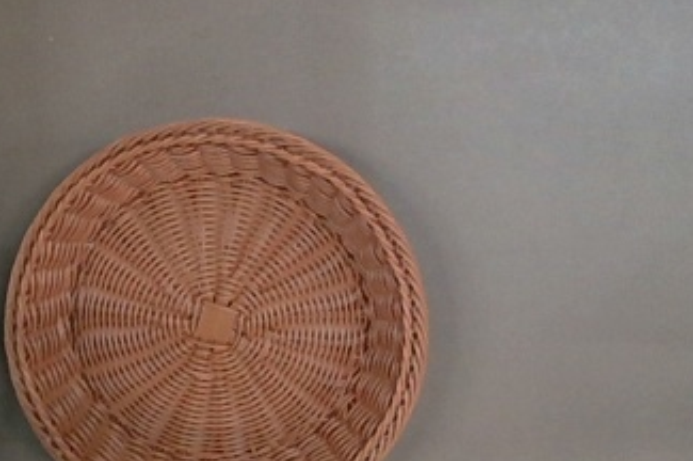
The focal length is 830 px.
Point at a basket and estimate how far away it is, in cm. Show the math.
Position in the image: (216, 304)
Edges: (7, 327), (427, 327)
Size in pixels = 427 - 7 = 420 px
Physical size ≈ 29.1 cm
Depth = focal length * physical size / size in pixels = 830 * 29.1 / 420 = 57.5 cm
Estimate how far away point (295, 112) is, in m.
0.601
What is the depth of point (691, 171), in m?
0.588
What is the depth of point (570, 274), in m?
0.605
